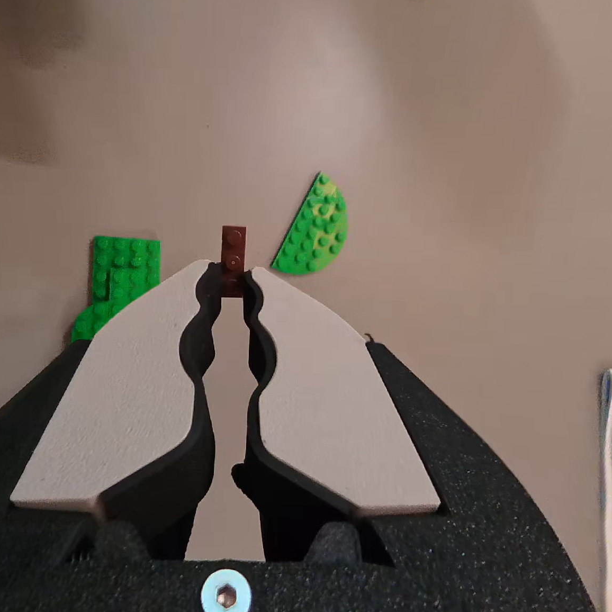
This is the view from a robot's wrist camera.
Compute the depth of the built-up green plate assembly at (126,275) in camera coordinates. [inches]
about 7.6 inches

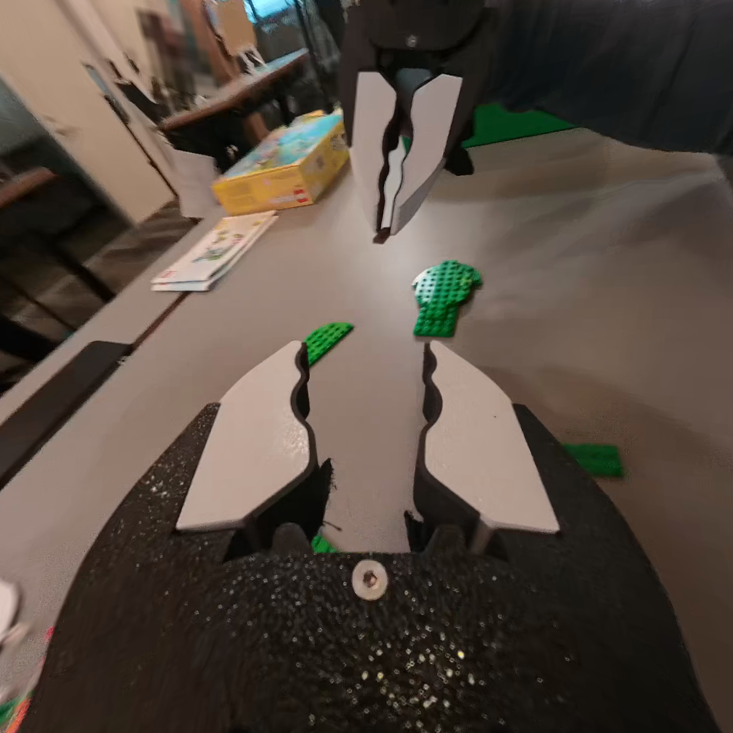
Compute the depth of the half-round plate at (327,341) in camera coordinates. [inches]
about 11.3 inches

